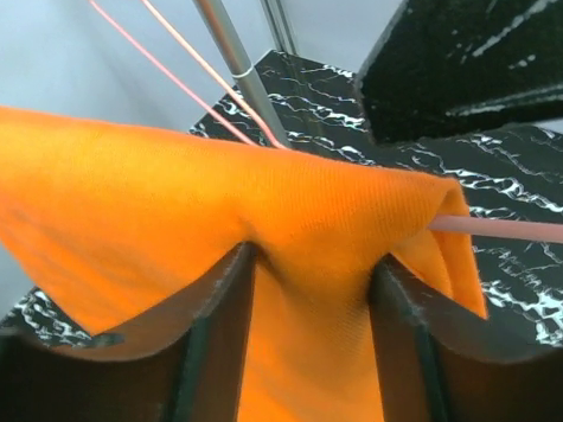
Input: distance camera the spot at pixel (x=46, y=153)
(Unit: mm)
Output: ~189 millimeters.
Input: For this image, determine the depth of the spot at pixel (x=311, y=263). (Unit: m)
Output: ~0.13 meters.
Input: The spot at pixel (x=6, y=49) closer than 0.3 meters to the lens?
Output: No.
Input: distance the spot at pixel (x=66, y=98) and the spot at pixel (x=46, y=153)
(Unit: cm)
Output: ~50 centimeters.
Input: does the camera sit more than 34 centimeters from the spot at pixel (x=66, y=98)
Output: Yes.
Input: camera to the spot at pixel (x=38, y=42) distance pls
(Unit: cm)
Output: ~58 centimeters.
